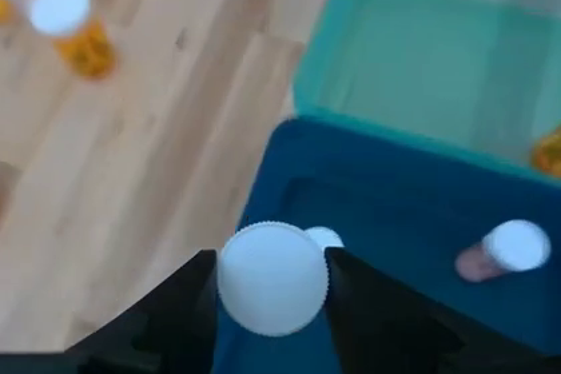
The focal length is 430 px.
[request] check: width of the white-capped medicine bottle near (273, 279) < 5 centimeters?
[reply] Yep
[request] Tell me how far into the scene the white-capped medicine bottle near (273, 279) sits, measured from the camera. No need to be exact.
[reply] 9 centimeters
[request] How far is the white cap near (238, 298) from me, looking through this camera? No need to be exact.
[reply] 9 centimeters
